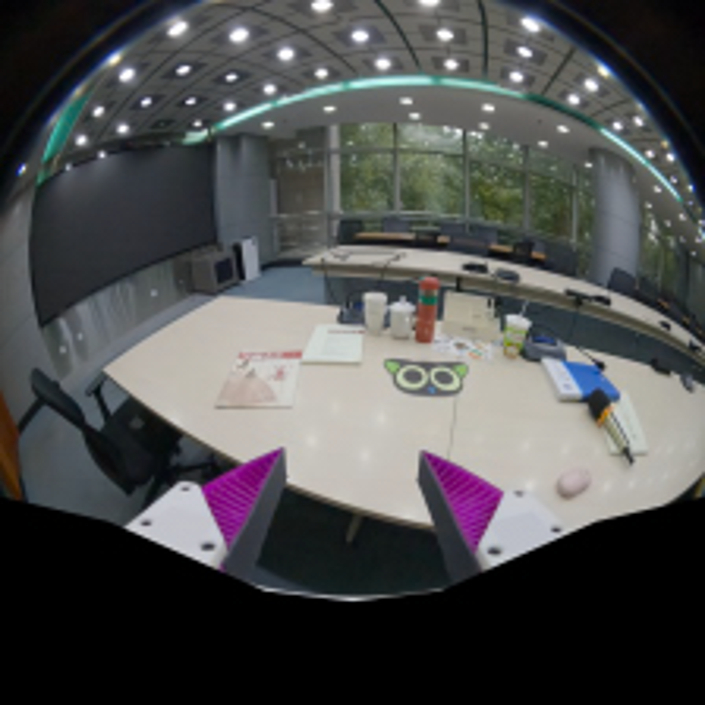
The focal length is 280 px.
Depth-wise, of the spot at 162,158 and the pale sheet located at 338,344, the nearer is the pale sheet located at 338,344.
Checking the red bottle located at 429,310 against the pale table located at 300,435, the one with less depth is the pale table.
The spot at 483,162 is at a depth of 3.84 m.
The white cup located at 514,332 sits 0.76 m from the camera.
